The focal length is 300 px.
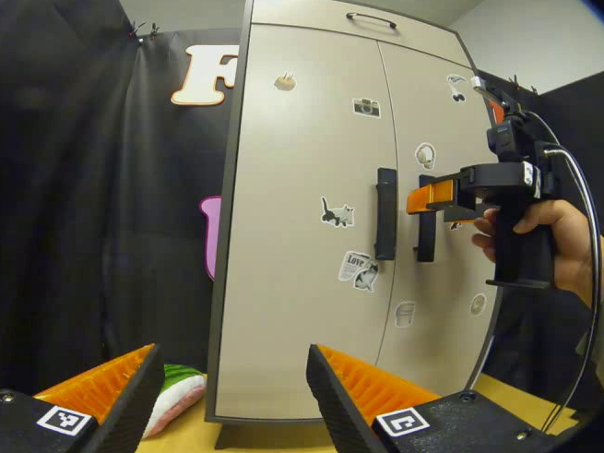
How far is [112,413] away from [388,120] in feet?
1.710

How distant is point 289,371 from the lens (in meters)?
0.403

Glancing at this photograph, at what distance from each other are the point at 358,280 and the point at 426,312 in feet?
0.485

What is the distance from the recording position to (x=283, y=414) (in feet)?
1.324

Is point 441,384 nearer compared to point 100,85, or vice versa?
point 441,384

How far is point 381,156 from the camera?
1.465 ft

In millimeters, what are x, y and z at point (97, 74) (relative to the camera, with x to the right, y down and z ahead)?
(-517, -470, 544)

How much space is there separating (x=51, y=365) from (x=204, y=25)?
140.7 cm

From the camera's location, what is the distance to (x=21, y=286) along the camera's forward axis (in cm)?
37.8

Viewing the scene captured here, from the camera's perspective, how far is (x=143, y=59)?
78.4 centimetres

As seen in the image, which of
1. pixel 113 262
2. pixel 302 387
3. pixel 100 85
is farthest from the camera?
pixel 113 262

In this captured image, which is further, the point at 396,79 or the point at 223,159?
the point at 223,159

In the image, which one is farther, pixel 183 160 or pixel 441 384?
pixel 183 160

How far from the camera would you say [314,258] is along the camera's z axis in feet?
1.362

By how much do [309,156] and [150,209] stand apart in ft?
2.061

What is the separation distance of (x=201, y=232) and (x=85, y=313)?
1.482 ft

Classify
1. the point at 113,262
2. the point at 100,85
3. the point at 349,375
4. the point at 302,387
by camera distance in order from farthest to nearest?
1. the point at 113,262
2. the point at 100,85
3. the point at 302,387
4. the point at 349,375

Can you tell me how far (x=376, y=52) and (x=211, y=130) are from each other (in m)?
0.598

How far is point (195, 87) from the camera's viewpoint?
2.783ft

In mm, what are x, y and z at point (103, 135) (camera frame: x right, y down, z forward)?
(-549, -300, 660)

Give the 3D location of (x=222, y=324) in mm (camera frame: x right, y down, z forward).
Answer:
(-106, 158, 385)

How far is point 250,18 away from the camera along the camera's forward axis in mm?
431

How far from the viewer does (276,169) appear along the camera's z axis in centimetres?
41.1
